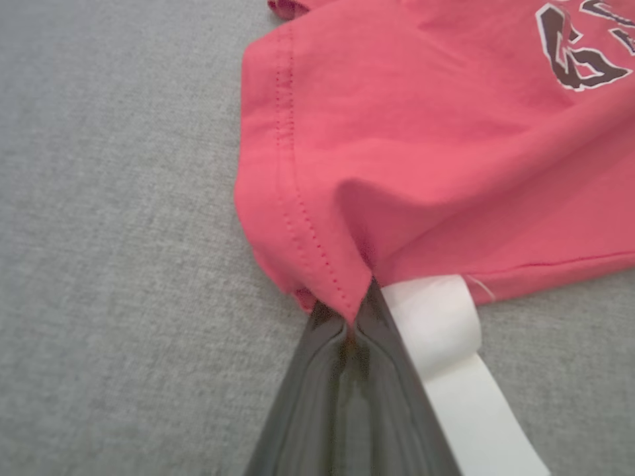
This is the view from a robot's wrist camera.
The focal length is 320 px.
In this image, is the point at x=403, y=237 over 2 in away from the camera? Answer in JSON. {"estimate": true}
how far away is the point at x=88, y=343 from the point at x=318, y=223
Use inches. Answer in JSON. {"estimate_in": 2.6}
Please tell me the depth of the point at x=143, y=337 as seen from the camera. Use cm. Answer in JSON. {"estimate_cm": 8.4}
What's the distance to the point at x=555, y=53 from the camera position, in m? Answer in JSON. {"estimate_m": 0.147}
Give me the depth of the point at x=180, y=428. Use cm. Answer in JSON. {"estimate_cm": 7.5}
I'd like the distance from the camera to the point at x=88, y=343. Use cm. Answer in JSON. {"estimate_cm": 8.3}
